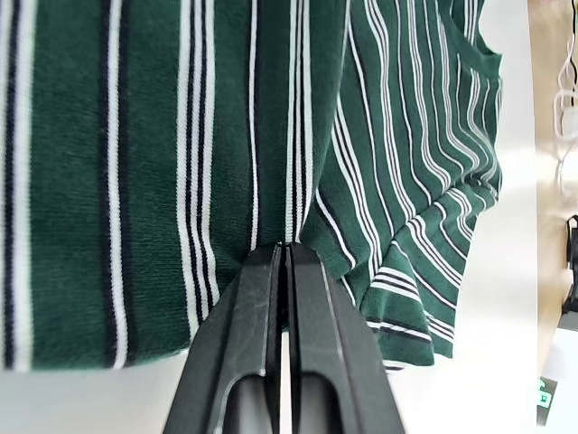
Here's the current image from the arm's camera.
Depth of the surface at column 340, row 253 minus depth of the surface at column 69, row 185 in meters? Roughly is fine. about 0.05 m
Find the depth of the surface at column 116, row 172. (Unit: meters) Roughly is fine. about 0.07 m
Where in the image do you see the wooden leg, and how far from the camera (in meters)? can't see any wooden leg
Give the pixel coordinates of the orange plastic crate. not in frame
